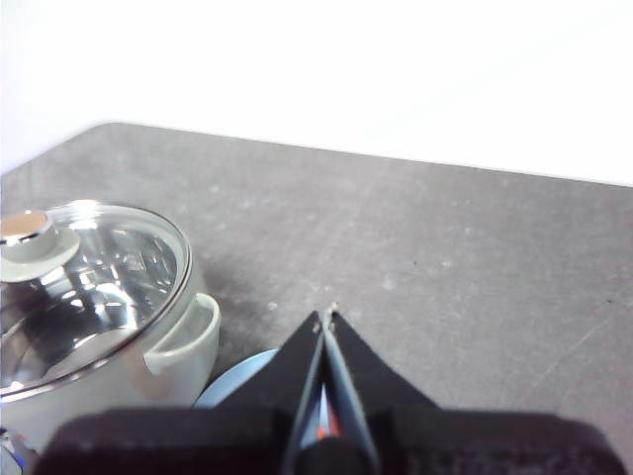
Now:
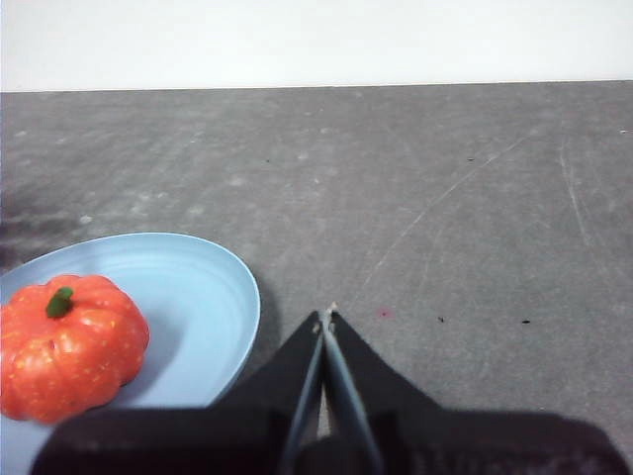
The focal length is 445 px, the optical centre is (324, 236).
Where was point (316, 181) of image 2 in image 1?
[459, 299]
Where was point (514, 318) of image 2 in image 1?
out of view
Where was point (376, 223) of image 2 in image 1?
[510, 365]
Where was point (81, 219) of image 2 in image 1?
[269, 304]
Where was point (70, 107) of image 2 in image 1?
[249, 161]
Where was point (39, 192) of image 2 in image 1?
[235, 265]
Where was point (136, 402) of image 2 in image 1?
out of view
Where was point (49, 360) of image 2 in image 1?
out of view
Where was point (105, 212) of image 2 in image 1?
[286, 300]
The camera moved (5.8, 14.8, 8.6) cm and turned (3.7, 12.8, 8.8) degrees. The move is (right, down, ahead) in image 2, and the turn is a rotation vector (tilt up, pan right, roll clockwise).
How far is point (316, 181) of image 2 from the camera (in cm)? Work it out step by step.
In image 1: (459, 299)
Lens distortion: small
Corrected for the turn = (459, 299) rotated by (-3.7, -12.8, -8.8) degrees = (367, 312)
Parallax in y = 312 − 181 = 131 px
Pixels from centre = 312 − 236 = 76 px
Depth = (focal length × move down − pixels from centre × move ahead) ÷ parallax = (445 × 14.8 − 76 × 8.6) ÷ 131 = (6586 − 653.6) ÷ 131 = 5932.4 ÷ 131 = 45.3 cm
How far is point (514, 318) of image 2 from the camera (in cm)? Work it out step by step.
In image 1: out of view, so can't triangulate
Estimated depth ≈ 28.6 cm
